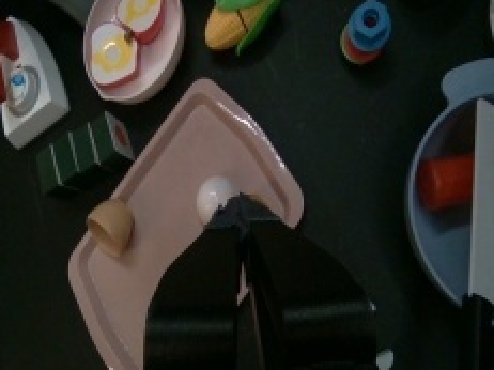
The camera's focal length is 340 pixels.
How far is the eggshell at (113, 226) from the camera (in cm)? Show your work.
Real size ≈ 4.3 cm
Endpoints: (98, 242), (130, 211)
Size in the image = √((130 − 98)² + (242 − 211)²) = 45 px
Depth = focal length × real size ÷ size in the image = 340 × 4.3 ÷ 45 = 32.5 cm
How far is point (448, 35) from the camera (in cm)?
28.9
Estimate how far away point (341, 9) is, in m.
0.32
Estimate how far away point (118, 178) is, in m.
0.37
